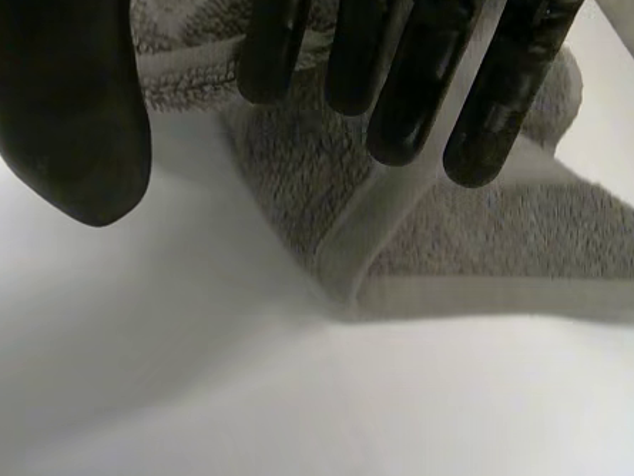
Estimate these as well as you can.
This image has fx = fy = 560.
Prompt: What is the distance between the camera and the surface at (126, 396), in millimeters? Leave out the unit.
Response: 166

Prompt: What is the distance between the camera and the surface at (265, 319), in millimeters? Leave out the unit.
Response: 204

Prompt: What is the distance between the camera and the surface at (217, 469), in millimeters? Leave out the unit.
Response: 172

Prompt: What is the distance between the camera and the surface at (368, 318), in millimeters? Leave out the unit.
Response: 230

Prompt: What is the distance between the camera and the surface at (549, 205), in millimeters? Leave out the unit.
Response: 297

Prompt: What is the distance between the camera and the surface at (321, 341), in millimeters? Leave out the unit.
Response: 214

